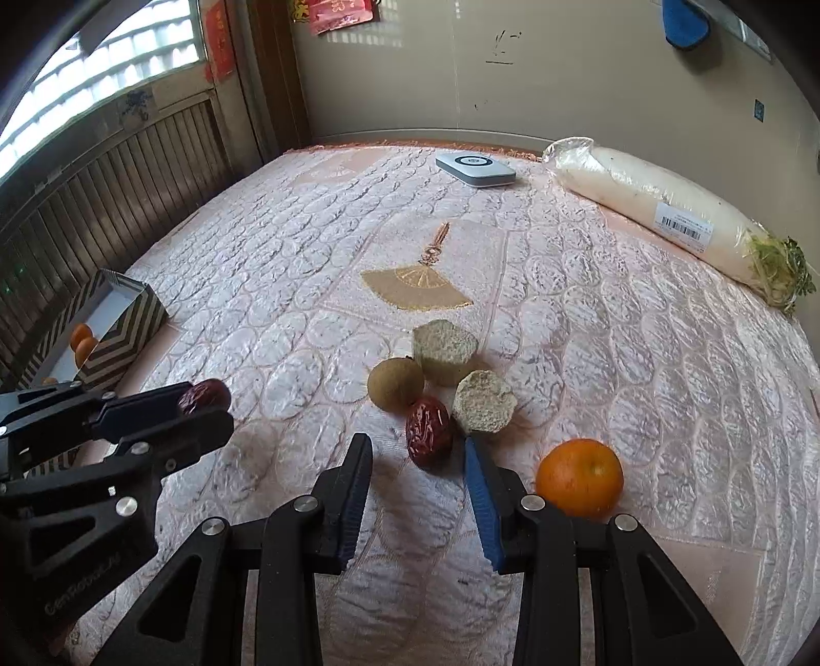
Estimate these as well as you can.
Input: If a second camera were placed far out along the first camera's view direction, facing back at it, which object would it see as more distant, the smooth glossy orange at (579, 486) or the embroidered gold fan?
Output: the smooth glossy orange
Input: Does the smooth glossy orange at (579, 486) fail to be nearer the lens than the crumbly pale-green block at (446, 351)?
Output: no
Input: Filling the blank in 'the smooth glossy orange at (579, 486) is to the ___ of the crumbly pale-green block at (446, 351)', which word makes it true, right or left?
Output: right
